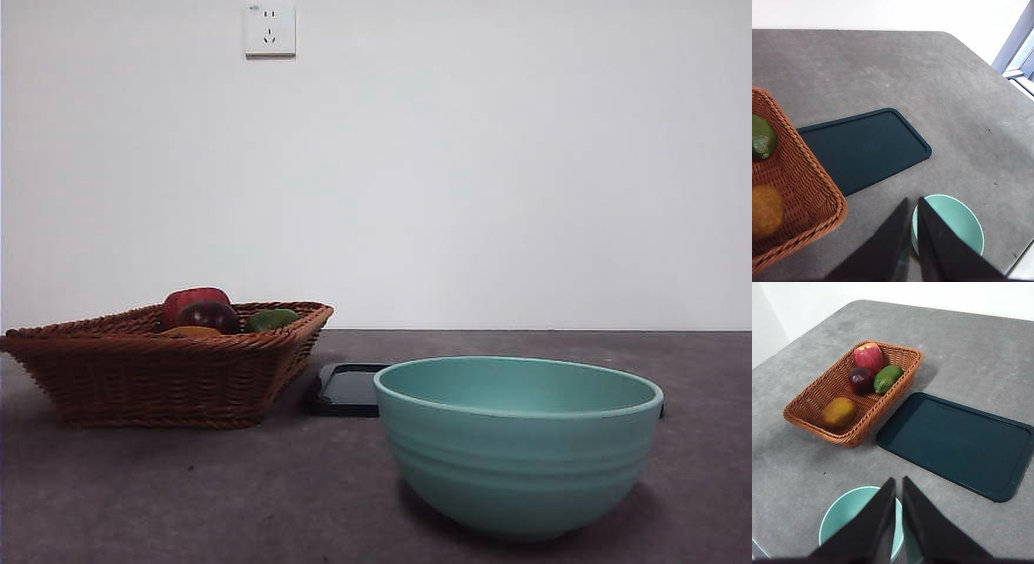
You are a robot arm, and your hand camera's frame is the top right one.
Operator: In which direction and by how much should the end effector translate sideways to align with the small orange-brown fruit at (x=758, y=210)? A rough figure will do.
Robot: 19 centimetres to the left
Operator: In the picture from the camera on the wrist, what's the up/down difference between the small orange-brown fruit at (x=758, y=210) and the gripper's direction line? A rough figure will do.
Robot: 12 centimetres down
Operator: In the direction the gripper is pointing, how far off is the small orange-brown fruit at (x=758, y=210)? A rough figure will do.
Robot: 17 centimetres
